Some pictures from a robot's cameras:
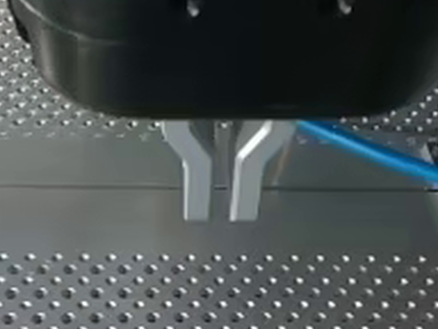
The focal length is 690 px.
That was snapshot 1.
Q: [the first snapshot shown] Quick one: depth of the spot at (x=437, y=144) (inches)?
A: Around 24.7 inches
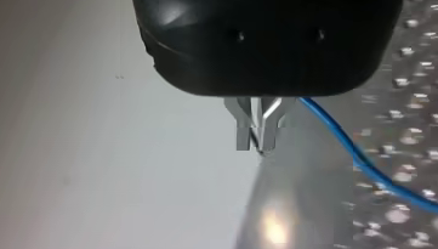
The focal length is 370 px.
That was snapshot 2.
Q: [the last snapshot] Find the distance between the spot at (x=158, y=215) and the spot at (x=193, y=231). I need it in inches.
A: Around 1.1 inches
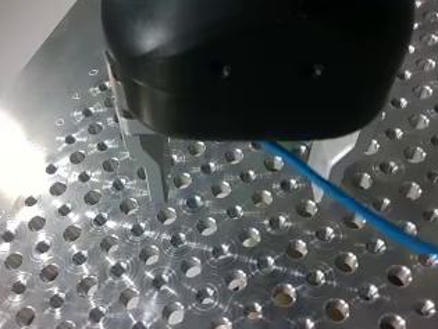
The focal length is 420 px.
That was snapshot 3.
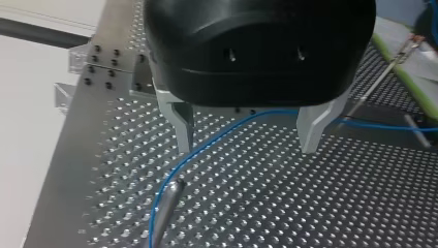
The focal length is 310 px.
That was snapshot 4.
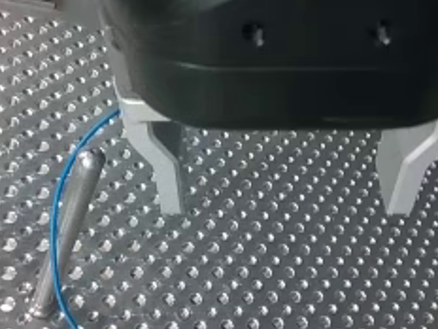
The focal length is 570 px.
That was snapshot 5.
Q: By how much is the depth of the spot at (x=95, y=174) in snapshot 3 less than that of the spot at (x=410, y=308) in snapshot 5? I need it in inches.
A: 9.7 inches
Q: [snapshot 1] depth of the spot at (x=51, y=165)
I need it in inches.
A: Around 22.1 inches
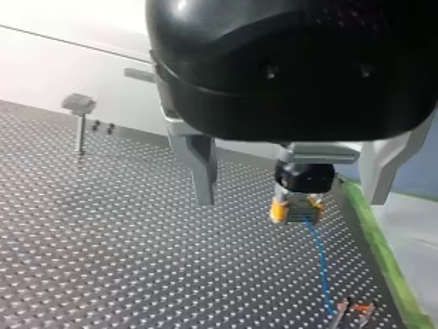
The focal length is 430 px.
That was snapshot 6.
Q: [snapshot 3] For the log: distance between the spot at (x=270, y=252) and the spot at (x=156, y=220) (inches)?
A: Around 2.1 inches
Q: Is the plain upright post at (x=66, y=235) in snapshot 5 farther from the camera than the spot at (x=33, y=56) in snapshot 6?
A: No
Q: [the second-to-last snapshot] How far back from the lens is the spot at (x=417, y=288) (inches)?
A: Around 18.8 inches
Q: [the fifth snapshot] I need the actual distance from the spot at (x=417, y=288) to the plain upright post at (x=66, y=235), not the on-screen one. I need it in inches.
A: Around 12.5 inches
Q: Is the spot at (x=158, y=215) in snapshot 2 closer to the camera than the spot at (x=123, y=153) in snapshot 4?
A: Yes
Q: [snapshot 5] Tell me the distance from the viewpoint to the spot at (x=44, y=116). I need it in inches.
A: Around 17.2 inches
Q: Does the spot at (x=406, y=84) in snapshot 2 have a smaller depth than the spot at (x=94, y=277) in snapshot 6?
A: Yes
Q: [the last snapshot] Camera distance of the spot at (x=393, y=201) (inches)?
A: Around 38.5 inches
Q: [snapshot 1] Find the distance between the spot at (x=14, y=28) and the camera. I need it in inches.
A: Around 26.3 inches
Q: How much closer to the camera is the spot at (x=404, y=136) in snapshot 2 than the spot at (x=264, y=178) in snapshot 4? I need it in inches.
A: 10.8 inches
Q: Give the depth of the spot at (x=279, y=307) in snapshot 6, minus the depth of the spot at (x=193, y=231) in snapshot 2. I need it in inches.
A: 14.4 inches
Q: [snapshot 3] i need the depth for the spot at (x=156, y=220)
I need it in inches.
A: Around 7.6 inches
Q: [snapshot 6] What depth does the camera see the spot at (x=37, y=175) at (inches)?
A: Around 28.6 inches
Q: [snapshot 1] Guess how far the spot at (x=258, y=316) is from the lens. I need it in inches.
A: Around 19.7 inches
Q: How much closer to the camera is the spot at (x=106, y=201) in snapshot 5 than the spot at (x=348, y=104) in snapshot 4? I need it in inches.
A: 10.8 inches
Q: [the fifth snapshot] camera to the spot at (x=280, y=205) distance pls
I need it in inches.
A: Around 18.6 inches
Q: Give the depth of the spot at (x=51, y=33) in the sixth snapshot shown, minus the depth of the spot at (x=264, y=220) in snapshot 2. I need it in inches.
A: 43.2 inches
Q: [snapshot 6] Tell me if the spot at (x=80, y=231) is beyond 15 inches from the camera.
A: Yes
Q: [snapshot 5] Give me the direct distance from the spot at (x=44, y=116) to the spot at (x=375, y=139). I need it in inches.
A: Around 12.4 inches
